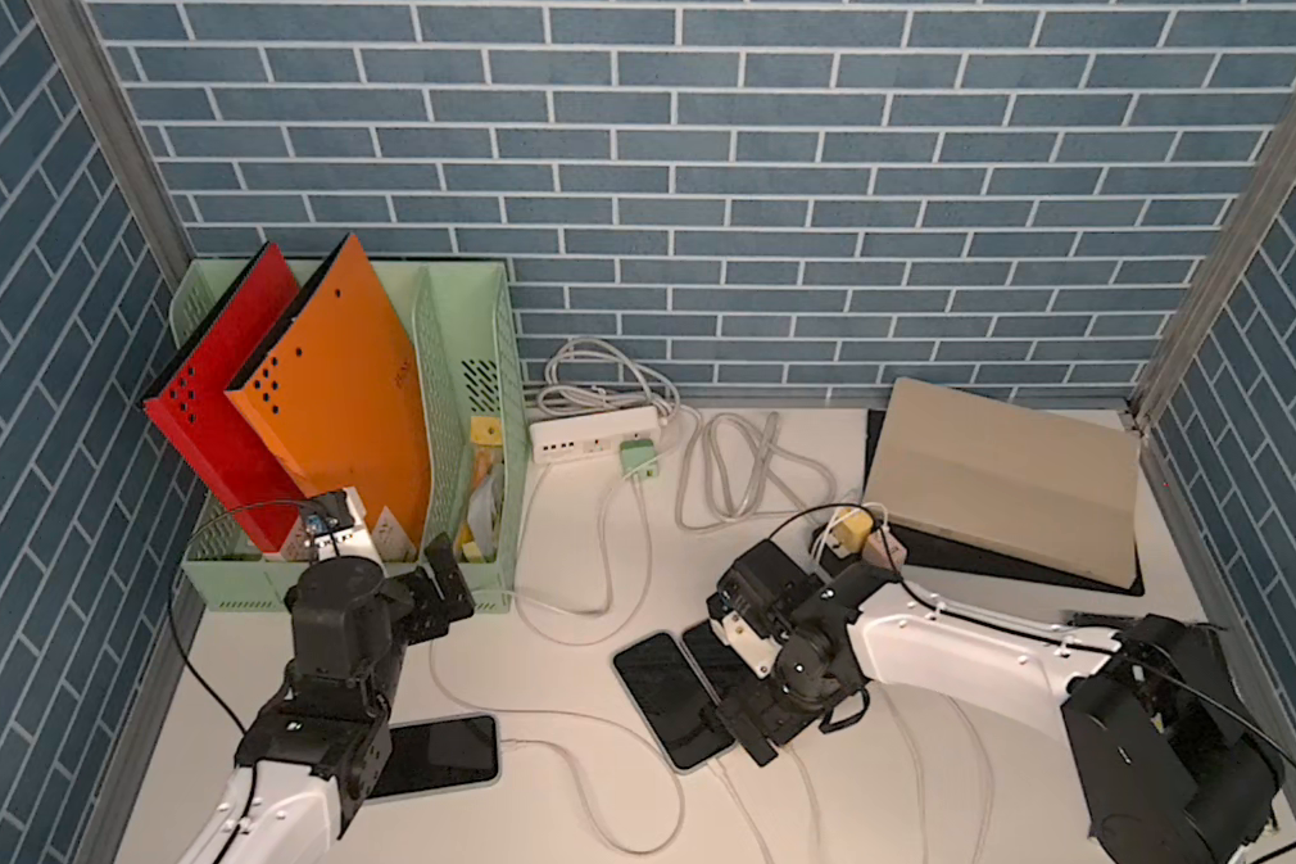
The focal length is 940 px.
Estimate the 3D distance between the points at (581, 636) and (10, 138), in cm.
69.2
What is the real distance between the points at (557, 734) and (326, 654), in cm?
37.5
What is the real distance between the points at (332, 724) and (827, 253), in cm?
75.3
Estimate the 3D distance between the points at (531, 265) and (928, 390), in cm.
53.5
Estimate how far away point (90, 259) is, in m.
0.939
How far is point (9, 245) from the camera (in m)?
0.823
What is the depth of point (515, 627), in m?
1.031
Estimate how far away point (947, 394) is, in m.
1.237
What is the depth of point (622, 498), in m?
1.131
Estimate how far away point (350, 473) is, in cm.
94.1
